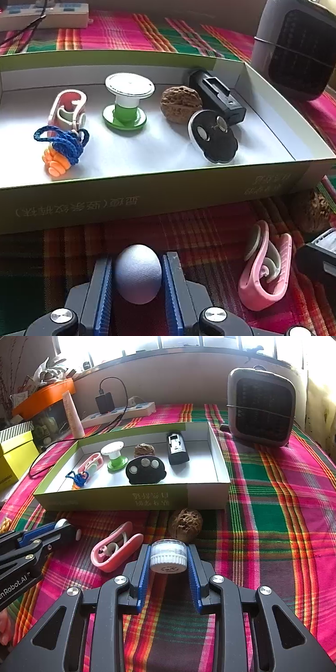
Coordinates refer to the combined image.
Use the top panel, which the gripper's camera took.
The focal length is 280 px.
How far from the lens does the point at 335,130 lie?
31.6 cm

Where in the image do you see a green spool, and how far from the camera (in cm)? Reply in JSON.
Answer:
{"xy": [128, 100], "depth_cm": 18.6}

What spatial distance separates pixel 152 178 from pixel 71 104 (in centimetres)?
10.1

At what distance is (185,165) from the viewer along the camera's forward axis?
189 millimetres

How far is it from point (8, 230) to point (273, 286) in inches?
5.37

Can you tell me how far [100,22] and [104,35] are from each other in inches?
2.88

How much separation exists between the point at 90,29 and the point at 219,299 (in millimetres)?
379

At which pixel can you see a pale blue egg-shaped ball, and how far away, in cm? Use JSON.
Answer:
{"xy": [137, 274], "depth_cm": 10.5}

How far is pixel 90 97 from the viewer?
22.2cm

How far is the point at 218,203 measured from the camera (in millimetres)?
170

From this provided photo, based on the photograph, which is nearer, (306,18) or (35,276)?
(35,276)

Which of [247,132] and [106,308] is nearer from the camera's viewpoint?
[106,308]

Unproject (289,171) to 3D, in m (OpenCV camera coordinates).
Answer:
(0.080, 0.001, 0.171)

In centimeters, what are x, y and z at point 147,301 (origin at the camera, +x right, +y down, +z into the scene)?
(-0.8, 5.6, 10.8)

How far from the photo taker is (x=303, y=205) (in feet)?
0.551

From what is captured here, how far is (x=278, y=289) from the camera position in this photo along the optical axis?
0.402ft

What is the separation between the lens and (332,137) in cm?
29.9

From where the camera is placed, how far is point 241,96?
29.0 cm

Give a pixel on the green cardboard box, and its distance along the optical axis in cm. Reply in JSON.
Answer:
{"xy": [137, 199], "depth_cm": 13.6}

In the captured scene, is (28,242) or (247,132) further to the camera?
(247,132)
